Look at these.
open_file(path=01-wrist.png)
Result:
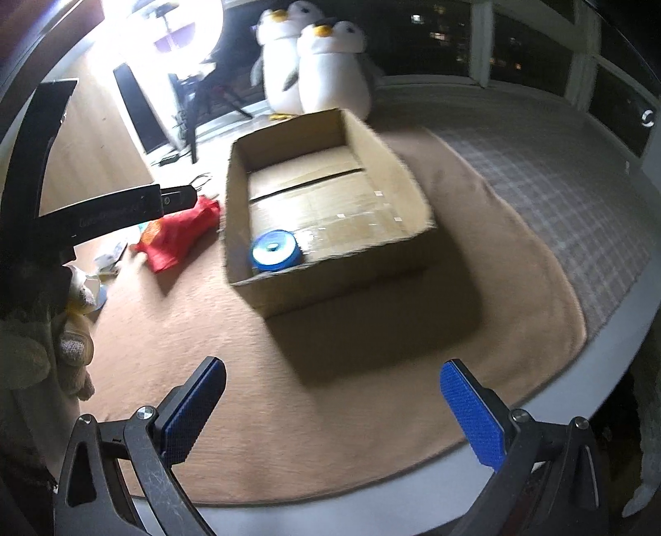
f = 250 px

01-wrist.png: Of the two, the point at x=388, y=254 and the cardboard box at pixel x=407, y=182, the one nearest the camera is the point at x=388, y=254.
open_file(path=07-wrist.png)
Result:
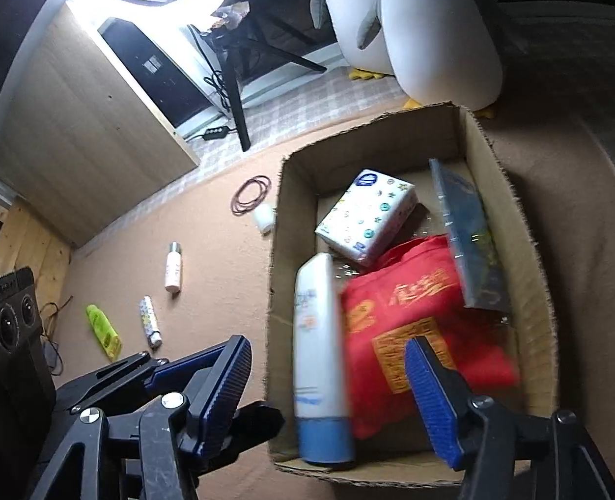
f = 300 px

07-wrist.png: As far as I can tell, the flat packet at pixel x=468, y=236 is 6.8 inches from the camera.
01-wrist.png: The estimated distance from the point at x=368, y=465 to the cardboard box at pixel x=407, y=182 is 9.3 inches.
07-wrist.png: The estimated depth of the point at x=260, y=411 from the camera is 4.3 inches.
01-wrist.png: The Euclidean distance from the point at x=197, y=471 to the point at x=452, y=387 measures 8.7 inches.
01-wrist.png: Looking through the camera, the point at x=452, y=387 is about 3.7 inches away.
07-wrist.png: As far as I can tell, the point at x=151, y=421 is 2.5 inches from the camera.
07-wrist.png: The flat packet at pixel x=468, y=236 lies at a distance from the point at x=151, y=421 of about 7.4 inches.
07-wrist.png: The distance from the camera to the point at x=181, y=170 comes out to 19.8 inches.
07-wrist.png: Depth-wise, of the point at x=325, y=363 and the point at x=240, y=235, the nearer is the point at x=325, y=363.
